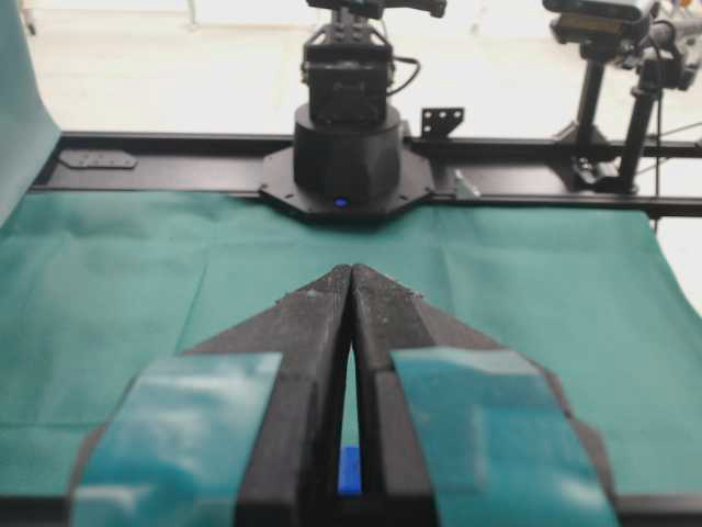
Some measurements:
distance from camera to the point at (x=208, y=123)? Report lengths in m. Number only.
3.03
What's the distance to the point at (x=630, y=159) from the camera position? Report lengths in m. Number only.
0.85
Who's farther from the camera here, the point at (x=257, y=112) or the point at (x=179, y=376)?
point at (x=257, y=112)
